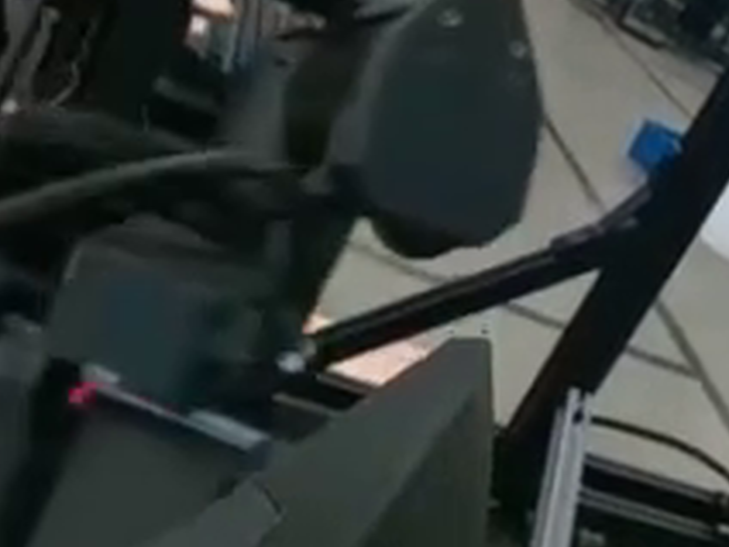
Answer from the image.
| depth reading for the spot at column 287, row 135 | 33.9 cm |
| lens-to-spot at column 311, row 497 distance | 7.6 cm |
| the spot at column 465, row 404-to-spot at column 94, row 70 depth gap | 55.8 cm |
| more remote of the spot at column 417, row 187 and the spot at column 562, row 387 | The spot at column 562, row 387 |
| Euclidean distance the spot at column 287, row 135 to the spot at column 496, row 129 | 6.2 cm |
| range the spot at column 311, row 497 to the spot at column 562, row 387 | 71.8 cm |
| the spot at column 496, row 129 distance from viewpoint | 32.3 cm |
